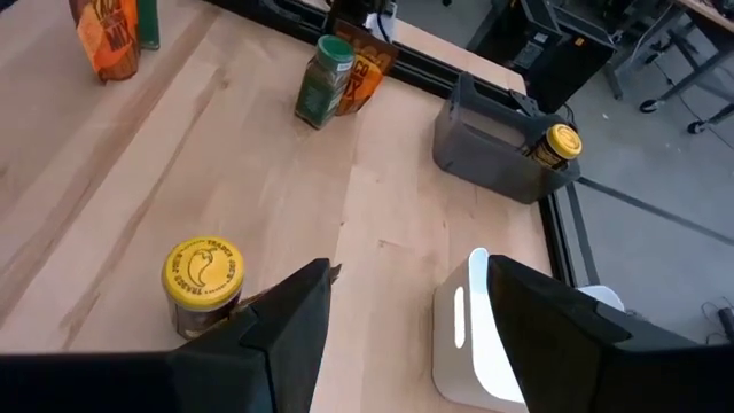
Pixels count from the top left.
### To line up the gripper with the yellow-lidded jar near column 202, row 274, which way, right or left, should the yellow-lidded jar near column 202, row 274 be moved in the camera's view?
right

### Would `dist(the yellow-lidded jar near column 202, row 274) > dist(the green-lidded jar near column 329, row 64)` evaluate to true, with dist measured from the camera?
no

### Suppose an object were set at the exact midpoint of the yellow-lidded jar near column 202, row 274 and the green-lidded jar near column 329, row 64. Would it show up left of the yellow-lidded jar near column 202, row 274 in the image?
no

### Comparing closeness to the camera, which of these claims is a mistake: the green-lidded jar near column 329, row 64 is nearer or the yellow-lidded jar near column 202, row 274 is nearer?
the green-lidded jar is nearer

